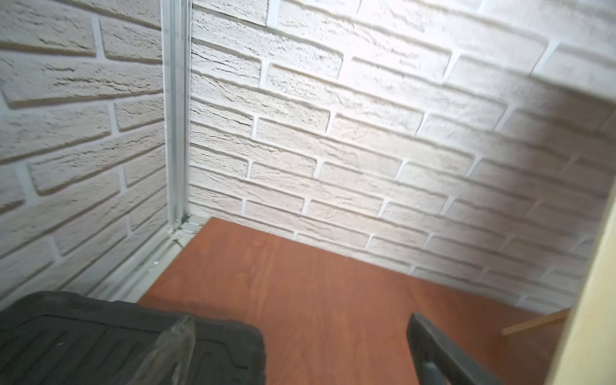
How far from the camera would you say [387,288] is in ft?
1.64

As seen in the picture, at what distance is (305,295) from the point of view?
424 mm

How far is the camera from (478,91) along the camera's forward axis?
386mm

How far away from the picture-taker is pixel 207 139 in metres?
0.47

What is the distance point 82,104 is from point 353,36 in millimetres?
398

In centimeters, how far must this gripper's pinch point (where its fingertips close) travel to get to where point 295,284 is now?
36.4

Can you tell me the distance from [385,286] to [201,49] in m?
0.59

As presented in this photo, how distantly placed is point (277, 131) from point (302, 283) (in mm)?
301

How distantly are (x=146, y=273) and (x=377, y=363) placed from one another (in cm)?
42.2

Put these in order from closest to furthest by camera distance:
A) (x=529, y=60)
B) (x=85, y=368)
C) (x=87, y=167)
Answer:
(x=85, y=368)
(x=87, y=167)
(x=529, y=60)

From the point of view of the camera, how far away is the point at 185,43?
37.7 cm

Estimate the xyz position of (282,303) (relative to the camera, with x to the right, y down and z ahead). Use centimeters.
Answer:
(-3.8, 18.0, 39.6)

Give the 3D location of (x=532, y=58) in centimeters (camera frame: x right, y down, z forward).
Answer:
(38.0, -21.8, 35.7)

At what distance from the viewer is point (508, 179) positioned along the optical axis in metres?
0.45

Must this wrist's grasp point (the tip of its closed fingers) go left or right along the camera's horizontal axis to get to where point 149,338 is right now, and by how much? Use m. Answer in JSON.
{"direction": "left", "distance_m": 0.163}

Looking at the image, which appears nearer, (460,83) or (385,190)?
(460,83)

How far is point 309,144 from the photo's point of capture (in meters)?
0.46

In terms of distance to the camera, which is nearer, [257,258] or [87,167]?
[87,167]

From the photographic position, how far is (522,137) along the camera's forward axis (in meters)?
0.41

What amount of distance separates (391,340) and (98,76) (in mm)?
578

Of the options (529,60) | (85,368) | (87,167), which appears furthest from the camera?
(529,60)

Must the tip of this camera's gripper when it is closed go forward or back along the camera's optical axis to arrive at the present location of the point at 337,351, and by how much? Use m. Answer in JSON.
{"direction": "forward", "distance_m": 0.252}

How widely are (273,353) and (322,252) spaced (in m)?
0.26

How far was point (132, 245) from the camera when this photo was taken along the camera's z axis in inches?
16.61

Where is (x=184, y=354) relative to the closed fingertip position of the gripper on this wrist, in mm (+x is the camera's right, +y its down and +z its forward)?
(-45, 5, -13)

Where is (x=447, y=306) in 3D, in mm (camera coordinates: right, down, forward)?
(335, 234, 499)
